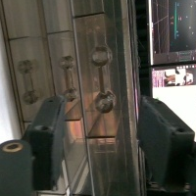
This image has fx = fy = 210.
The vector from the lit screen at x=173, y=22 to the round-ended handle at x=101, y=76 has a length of 1.65 m.
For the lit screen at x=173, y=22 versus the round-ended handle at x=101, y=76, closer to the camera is the round-ended handle.
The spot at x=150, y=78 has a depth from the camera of 1.66 m.
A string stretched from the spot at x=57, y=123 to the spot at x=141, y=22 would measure 1.70 m.
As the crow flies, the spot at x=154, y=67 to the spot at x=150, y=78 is 0.09 m.
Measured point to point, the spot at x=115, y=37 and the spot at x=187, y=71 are 1.61 m apart.
